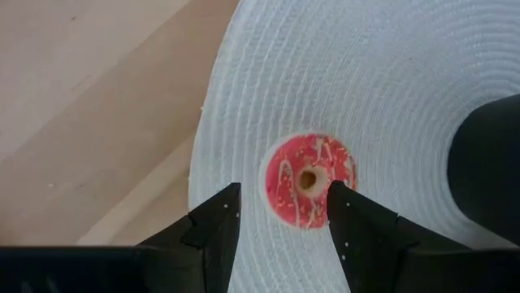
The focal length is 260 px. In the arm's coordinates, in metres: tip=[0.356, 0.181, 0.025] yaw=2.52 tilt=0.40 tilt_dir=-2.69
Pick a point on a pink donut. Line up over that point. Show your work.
Pink donut: pixel (309, 179)
Going straight down, the gripper lands at: (279, 191)
Offset right in the picture ≈ 0.015 m
Offset up in the picture ≈ 0.005 m
Picture right, in the arm's axes = (cos(yaw), sin(yaw)) = (cos(2.52), sin(2.52)) = (-0.813, 0.582)
Picture up, in the arm's axes = (-sin(yaw), cos(yaw)) = (-0.582, -0.813)
Move = offset right × picture right + offset up × picture up = 0.015 × (-0.813, 0.582) + 0.005 × (-0.582, -0.813) = (-0.015, 0.005) m
Target = tip + move = (0.356, 0.181) + (-0.015, 0.005) = (0.341, 0.186) m
Distance to move = √((-0.015)² + 0.005²) = 0.016 m
Lined up already (within 0.02 m)? 0.016 < 0.02, so yes
